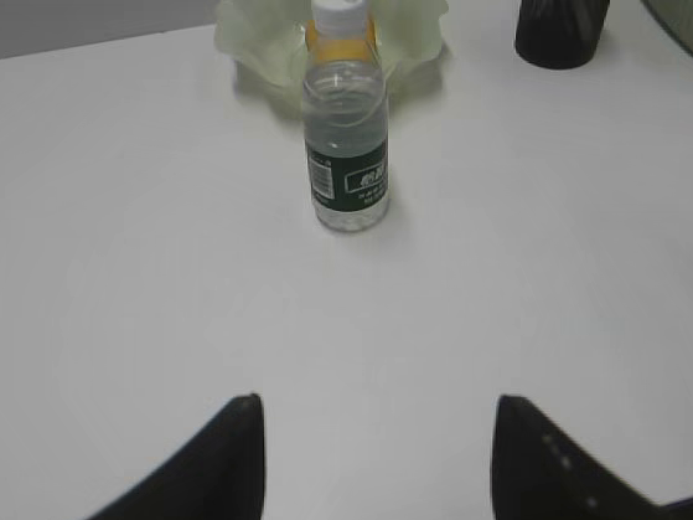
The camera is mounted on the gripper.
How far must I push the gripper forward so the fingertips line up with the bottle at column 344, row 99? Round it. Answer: 11 inches
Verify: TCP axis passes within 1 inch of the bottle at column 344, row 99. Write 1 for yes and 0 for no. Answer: 0
